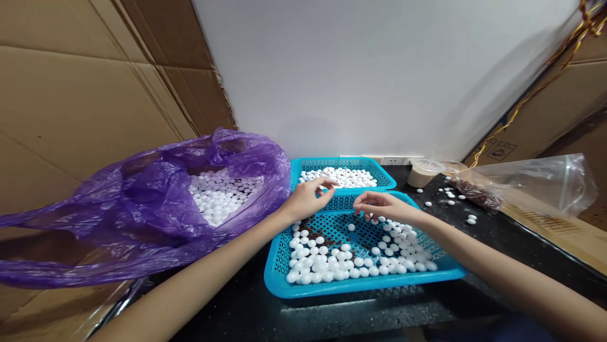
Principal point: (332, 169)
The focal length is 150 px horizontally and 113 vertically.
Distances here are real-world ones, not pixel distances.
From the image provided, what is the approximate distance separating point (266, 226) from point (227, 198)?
213 millimetres

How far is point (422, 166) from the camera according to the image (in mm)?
430

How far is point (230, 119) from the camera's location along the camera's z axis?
42.2cm

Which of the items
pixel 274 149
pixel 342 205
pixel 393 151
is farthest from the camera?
pixel 393 151

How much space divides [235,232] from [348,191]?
249mm

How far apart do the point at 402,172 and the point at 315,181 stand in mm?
431

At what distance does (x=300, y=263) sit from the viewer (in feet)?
0.771

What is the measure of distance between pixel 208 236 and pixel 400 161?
2.075ft

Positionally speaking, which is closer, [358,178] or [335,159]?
[358,178]

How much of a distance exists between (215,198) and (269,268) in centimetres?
25.8

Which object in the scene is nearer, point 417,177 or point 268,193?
point 268,193

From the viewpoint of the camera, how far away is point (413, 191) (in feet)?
1.560

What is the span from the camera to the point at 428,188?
19.30 inches

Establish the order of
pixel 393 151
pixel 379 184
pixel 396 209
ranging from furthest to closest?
pixel 393 151, pixel 379 184, pixel 396 209

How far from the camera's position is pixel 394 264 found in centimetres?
25.5

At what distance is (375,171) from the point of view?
1.595ft

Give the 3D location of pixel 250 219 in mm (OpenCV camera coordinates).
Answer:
(-136, 110, 253)

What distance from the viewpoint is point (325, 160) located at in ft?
1.712

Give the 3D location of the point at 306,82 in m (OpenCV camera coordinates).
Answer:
(-0.081, -0.367, 0.482)

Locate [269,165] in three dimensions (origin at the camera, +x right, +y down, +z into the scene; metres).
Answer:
(-0.142, -0.014, 0.347)

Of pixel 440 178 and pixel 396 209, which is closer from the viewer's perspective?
pixel 396 209

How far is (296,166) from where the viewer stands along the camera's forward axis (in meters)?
0.479

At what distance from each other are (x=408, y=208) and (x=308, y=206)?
171 mm
